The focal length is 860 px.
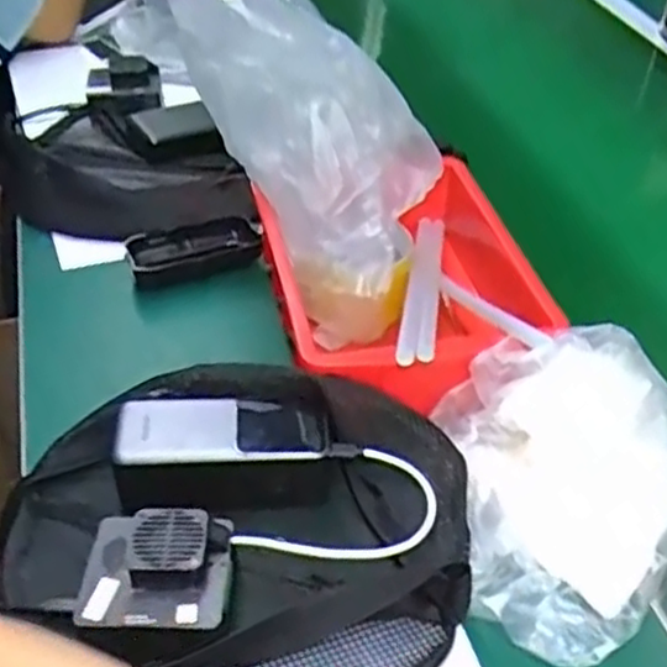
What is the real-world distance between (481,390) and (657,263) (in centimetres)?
68.2

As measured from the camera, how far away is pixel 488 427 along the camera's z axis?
54.4cm

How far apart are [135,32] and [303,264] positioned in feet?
1.571

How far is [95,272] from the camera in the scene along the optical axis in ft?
2.430

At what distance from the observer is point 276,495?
0.531m

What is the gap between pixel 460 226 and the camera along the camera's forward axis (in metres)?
0.731

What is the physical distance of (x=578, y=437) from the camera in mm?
545

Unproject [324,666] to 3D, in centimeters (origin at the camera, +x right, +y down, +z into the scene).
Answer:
(-0.5, 17.6, 44.3)

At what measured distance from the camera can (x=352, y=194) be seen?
1.945 feet

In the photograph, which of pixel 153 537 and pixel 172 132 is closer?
pixel 153 537

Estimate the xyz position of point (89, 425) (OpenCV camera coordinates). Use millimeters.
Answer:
(-158, 60, 554)

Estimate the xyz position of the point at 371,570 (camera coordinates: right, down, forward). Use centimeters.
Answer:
(2.1, 12.9, 46.1)

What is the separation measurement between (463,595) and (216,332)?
12.84 inches

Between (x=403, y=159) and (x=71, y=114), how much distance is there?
0.441 meters

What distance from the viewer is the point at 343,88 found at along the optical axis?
1.908 ft

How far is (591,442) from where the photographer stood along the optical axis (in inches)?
21.47

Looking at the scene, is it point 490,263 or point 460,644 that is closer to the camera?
point 460,644

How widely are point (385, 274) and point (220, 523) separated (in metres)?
0.225

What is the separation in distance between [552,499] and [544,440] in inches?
1.77

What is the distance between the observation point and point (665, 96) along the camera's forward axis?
3.844ft

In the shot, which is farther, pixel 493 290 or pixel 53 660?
pixel 493 290

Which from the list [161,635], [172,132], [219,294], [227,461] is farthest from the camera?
[172,132]

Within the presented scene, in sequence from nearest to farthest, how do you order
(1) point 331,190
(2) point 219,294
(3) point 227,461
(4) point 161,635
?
(4) point 161,635
(3) point 227,461
(1) point 331,190
(2) point 219,294
